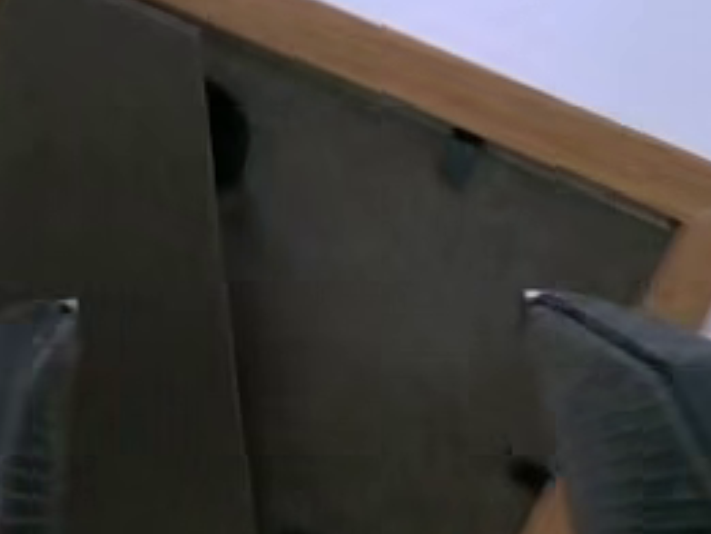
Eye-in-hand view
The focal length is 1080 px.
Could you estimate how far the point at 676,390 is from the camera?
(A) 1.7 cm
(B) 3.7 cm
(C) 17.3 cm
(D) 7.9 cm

D

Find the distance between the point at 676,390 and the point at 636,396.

0.4 cm.

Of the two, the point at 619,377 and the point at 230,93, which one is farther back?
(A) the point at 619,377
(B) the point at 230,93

B

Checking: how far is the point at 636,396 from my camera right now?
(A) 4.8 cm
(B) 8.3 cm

B

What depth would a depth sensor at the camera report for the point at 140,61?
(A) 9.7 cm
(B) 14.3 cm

B

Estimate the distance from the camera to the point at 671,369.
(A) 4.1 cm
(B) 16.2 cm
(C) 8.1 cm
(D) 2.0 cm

C

